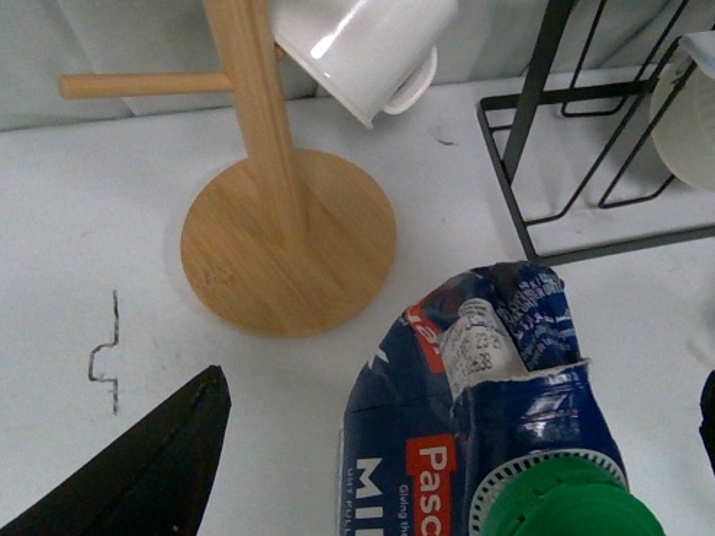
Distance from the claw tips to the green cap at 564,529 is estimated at 1.2in.
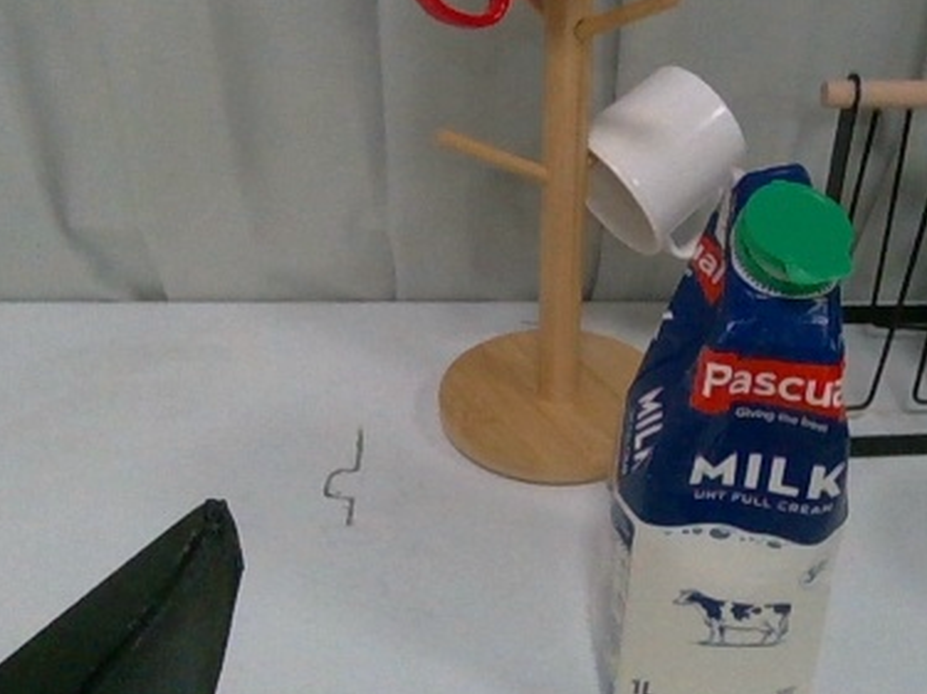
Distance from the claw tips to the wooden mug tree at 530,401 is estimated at 16.6in.
